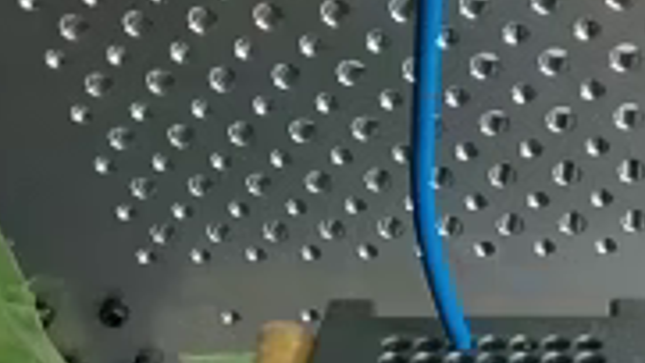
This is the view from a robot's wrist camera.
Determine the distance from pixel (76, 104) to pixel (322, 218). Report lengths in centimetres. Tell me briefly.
Straight-line distance, pixel (76, 104) to pixel (322, 218): 8.3 centimetres.
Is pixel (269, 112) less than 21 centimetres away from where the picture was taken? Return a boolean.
false
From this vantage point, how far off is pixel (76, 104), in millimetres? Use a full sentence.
In camera coordinates, pixel (76, 104) has a depth of 349 millimetres.
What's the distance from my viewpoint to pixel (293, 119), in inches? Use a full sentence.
The camera is separated from pixel (293, 119) by 13.1 inches.
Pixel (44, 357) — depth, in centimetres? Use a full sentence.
Pixel (44, 357) is at a depth of 42.6 centimetres.
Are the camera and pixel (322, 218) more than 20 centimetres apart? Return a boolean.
true
